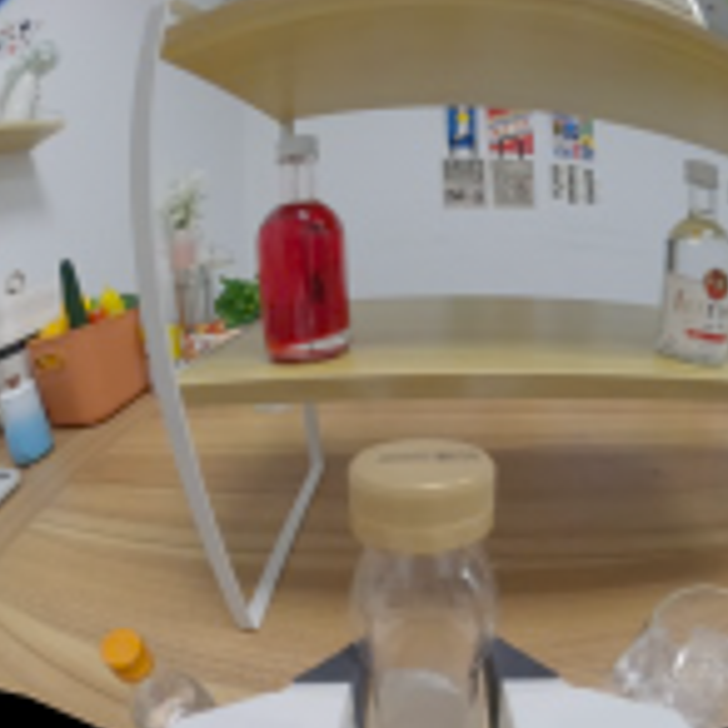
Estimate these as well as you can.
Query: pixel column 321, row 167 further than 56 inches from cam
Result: Yes
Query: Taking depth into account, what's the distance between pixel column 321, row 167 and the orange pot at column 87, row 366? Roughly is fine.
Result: 64 inches
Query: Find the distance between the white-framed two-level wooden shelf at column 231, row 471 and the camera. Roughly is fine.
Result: 17 inches
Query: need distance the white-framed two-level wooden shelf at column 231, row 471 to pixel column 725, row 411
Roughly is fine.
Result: 25 inches
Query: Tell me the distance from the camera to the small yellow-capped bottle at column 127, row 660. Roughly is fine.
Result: 4 inches
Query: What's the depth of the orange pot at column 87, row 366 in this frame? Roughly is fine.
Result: 21 inches
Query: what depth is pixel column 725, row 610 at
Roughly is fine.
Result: 4 inches
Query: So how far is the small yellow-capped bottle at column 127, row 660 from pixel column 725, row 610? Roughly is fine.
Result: 9 inches
